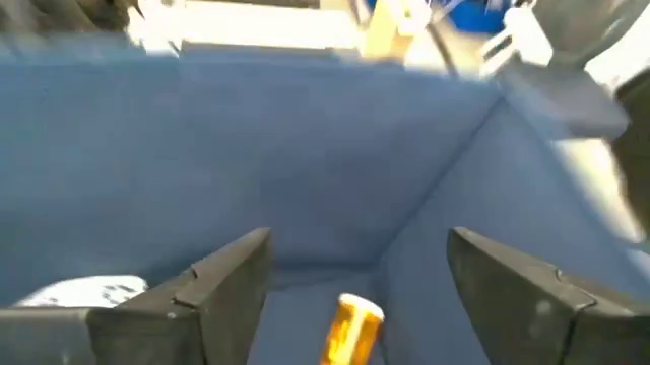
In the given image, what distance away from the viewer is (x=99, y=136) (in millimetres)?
168

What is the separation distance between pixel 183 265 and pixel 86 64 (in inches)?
7.21

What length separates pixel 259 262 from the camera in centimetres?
9.2

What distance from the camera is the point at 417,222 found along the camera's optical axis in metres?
0.295

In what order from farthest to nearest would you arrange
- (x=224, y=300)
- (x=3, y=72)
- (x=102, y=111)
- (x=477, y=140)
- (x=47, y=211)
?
(x=477, y=140)
(x=47, y=211)
(x=102, y=111)
(x=3, y=72)
(x=224, y=300)

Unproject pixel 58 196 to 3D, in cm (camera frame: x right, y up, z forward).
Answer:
(-15.4, -0.7, 18.7)

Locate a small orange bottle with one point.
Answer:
(352,326)

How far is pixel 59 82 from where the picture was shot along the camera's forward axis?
144mm

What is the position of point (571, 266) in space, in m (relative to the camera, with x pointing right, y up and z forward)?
(0.125, -0.042, 0.167)

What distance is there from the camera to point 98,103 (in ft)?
0.513

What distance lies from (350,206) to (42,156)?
19.8cm

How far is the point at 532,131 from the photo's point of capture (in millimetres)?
192

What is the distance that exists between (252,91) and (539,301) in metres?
0.155

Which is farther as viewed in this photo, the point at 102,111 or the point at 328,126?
the point at 328,126

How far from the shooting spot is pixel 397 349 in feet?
1.028

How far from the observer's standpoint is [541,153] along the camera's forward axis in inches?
7.35

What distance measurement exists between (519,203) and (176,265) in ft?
0.861

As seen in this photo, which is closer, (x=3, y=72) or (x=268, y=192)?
(x=3, y=72)
